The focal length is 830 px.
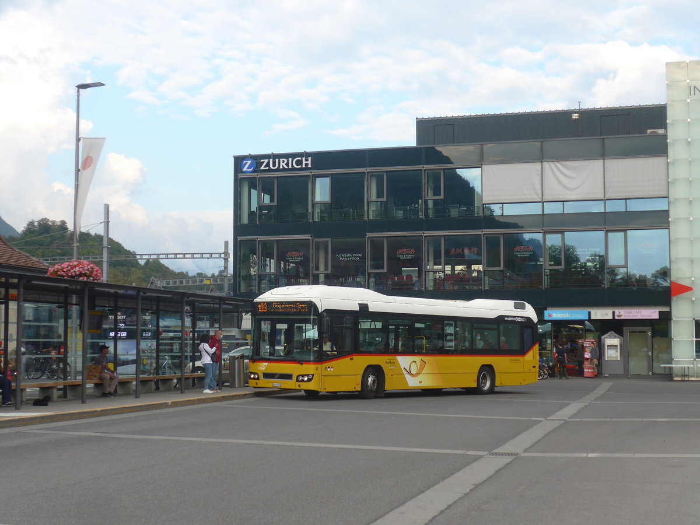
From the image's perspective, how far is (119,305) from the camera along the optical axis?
74.3ft

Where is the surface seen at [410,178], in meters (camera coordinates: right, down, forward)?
(3.07, -4.25, 42.03)

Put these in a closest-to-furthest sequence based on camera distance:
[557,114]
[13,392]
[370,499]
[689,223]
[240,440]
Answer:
[370,499] < [240,440] < [13,392] < [689,223] < [557,114]

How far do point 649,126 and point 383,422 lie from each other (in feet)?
132

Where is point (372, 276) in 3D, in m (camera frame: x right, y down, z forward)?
(1.14, 0.73, 42.16)

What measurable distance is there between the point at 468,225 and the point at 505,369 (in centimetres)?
1489

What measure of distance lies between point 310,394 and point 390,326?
3.06 m

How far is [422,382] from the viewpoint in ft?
79.4

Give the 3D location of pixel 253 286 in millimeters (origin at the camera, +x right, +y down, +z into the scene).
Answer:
(-5098, 1278, 43688)

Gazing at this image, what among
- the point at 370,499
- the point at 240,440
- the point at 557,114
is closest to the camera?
the point at 370,499

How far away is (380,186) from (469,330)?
17.7 meters

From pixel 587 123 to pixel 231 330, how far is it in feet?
85.8

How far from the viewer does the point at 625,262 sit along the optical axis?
39.3 metres

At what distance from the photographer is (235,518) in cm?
715

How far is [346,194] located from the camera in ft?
140

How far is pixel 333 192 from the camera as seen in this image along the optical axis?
42.9 m

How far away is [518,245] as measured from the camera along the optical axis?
4047cm

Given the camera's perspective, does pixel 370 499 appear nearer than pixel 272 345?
Yes

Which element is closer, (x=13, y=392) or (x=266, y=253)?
(x=13, y=392)

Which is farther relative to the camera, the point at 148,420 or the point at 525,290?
the point at 525,290

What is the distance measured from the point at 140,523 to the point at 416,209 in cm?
3559

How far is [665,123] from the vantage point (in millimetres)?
51062

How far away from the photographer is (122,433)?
13781mm
